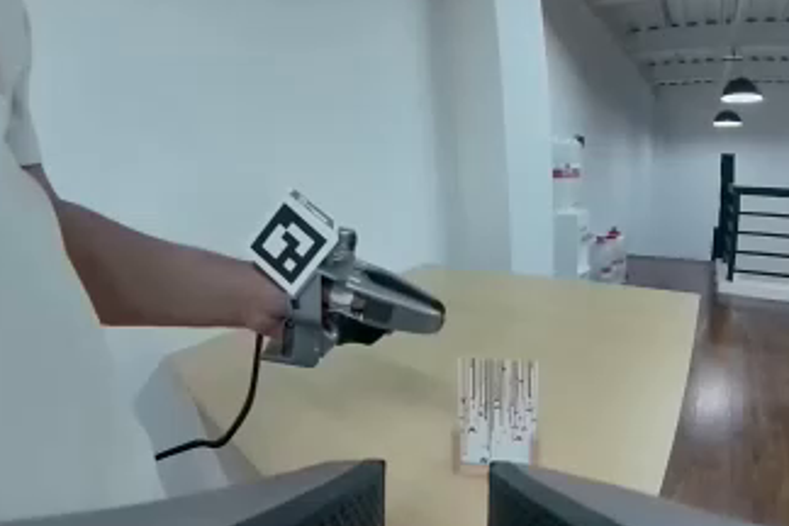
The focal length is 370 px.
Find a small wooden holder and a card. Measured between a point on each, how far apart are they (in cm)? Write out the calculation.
Small wooden holder: at (493, 449), depth ~ 42.4 cm
Card: at (500, 395), depth ~ 42.5 cm
Offset across the image ~ 6.8 cm
Depth offset = 42.5 - 42.4 = 0.1 cm
Total distance = sqrt(offset across the image**2 + depth offset**2) = sqrt(6.8**2 + 0.1**2) = 6.8 cm
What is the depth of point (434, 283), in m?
1.208
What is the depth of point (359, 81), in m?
1.131
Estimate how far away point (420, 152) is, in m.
1.396
